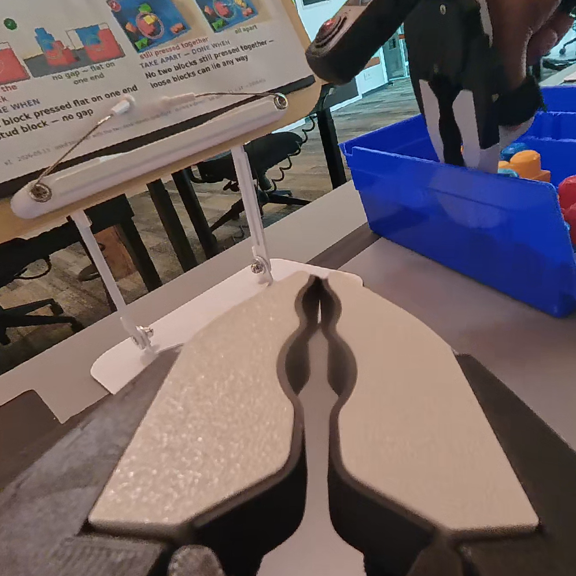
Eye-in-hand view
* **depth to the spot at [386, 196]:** 45.6 centimeters.
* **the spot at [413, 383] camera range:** 8.5 centimeters.
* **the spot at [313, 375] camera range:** 33.4 centimeters.
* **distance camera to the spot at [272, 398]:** 8.3 centimeters.
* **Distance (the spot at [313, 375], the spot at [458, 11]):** 24.9 centimeters.
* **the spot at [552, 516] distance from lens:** 6.1 centimeters.
